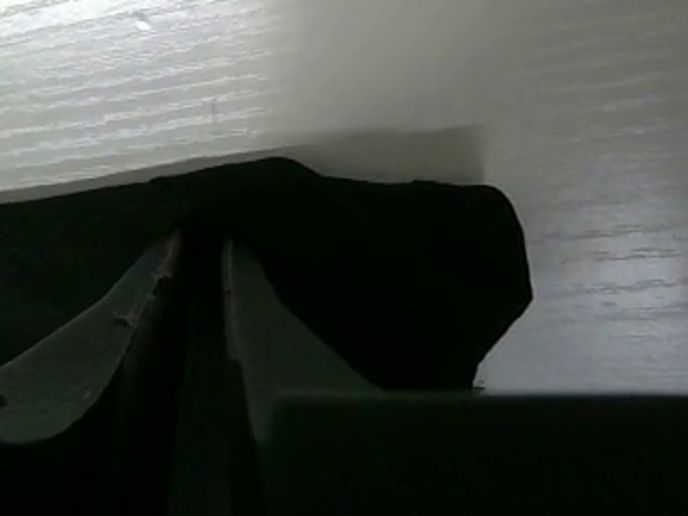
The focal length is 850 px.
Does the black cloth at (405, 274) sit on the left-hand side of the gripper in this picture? No.
